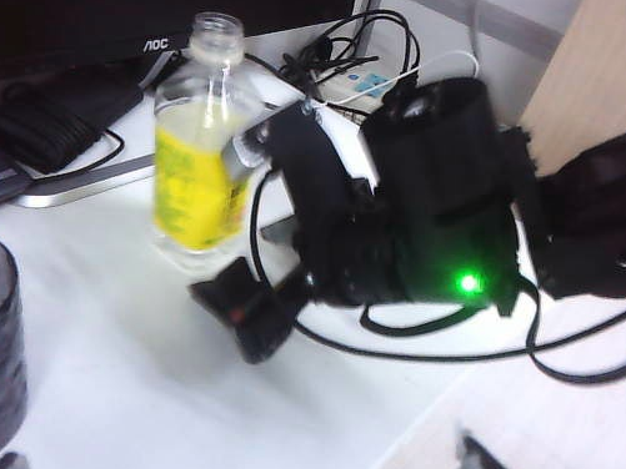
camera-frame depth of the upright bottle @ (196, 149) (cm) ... 34
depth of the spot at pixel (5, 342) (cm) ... 25
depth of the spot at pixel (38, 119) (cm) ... 44
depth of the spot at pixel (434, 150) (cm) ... 24
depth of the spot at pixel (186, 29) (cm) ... 48
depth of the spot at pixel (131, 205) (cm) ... 44
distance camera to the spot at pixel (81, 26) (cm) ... 41
